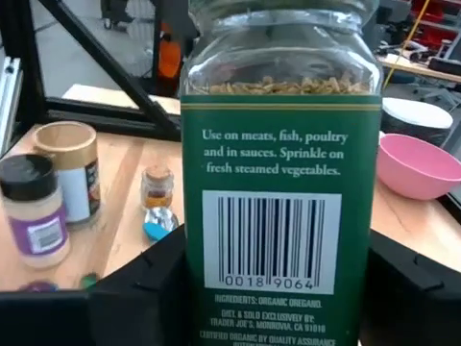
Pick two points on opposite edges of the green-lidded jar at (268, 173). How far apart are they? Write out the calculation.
True size ≈ 4.2 cm
Opposite edges: (183, 173), (374, 173)
Apparent size = 374 − 183 = 191 px
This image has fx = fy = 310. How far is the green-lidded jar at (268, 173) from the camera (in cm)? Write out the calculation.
Depth = focal length × true size ÷ apparent size = 310 × 4.2 ÷ 191 = 6.8 cm
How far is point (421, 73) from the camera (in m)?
2.032
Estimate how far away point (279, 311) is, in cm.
7.3
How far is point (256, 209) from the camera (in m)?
0.070
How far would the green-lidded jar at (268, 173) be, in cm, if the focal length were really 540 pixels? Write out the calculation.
Depth = focal length × true size ÷ apparent size = 540 × 4.2 ÷ 191 = 11.9 cm
